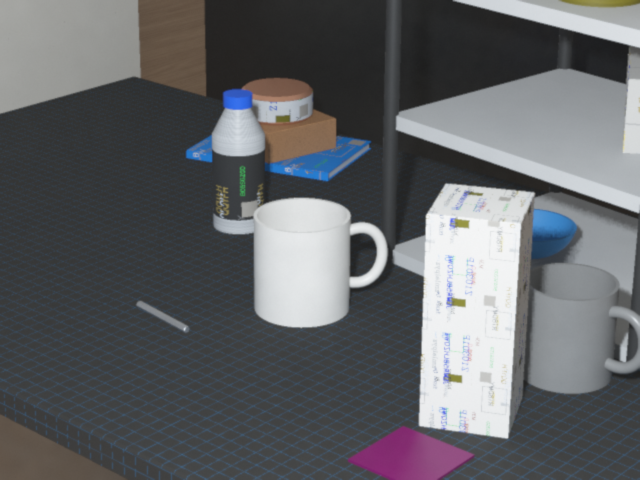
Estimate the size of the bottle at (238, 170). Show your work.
True size ≈ 15.1 cm
Edge pixels: (238, 89), (238, 233)
Apparent size = 233 - 89 = 144 px
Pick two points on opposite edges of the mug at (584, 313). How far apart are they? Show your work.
True size ≈ 11.3 cm
Edge pixels: (580, 392), (588, 265)
Apparent size = √((588 - 580)² + (392 - 265)²) = 127 px
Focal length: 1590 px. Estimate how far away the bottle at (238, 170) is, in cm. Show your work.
Depth = focal length · true size / apparent size = 1590 · 15.1 / 144 = 166.7 cm
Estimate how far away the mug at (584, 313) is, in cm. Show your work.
Depth = focal length · true size / apparent size = 1590 · 11.3 / 127 = 141.5 cm
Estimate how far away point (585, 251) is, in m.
1.591
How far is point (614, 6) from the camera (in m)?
1.362
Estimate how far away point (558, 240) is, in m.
1.542
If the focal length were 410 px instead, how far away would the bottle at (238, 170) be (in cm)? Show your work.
Depth = focal length · true size / apparent size = 410 · 15.1 / 144 = 43.0 cm
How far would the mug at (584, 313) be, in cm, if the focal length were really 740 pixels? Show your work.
Depth = focal length · true size / apparent size = 740 · 11.3 / 127 = 65.8 cm
